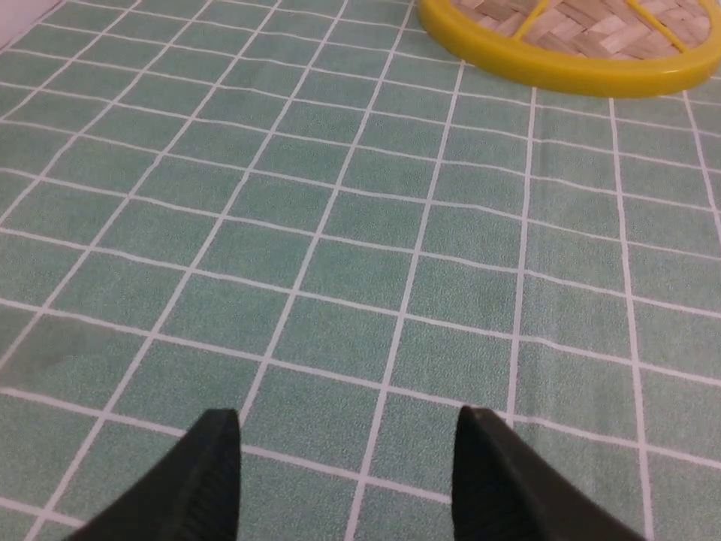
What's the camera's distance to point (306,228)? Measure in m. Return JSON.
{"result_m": 0.321}
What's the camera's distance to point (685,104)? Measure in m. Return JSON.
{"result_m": 0.450}
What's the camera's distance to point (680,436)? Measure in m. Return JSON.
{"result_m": 0.255}
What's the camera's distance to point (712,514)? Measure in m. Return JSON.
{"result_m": 0.232}
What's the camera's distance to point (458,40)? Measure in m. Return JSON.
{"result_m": 0.462}
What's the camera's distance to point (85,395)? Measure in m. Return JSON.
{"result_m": 0.240}
